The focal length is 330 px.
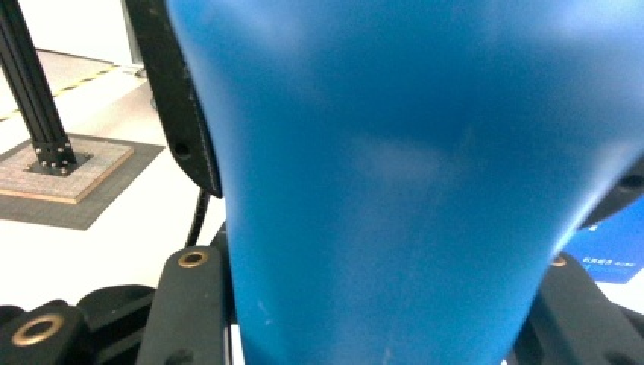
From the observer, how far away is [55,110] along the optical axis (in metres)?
1.203

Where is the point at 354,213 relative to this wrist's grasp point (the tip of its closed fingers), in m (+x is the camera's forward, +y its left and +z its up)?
(-0.063, 0.004, 0.002)

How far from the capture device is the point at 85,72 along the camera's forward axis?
2136 mm

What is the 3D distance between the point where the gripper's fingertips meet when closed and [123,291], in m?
0.355

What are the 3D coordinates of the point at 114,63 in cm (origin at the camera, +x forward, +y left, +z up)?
(233.4, 147.2, 84.6)

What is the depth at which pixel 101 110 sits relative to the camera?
68.81 inches

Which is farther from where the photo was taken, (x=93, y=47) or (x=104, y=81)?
(x=93, y=47)

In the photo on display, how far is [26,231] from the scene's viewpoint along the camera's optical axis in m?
1.050

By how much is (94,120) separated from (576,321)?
6.611 ft

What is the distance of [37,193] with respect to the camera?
1.163 metres

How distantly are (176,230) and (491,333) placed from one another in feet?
3.981

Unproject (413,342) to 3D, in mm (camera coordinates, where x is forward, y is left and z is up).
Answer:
(64, -18, -31)

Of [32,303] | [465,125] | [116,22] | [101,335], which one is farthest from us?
[116,22]

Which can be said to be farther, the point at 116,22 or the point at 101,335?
the point at 116,22

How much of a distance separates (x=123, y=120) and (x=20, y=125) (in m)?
0.429

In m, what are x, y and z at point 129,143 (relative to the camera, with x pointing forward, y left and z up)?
(1.524, 0.888, 0.177)

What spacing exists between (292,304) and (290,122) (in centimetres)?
3.5

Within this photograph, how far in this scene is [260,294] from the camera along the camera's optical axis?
64 mm

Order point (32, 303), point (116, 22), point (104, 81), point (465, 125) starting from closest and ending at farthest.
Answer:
point (465, 125) < point (32, 303) < point (104, 81) < point (116, 22)

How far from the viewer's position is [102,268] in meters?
0.981

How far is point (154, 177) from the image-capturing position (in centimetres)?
135.8

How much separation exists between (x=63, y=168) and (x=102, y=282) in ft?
1.946

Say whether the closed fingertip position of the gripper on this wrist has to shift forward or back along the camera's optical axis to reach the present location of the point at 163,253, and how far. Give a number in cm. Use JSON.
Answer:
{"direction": "forward", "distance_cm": 94.7}

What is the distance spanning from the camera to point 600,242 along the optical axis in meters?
0.273

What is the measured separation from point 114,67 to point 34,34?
24.59 inches

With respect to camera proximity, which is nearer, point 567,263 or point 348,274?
point 348,274

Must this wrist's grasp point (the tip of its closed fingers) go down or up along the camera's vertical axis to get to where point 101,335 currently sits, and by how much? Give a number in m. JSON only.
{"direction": "down", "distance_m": 0.024}
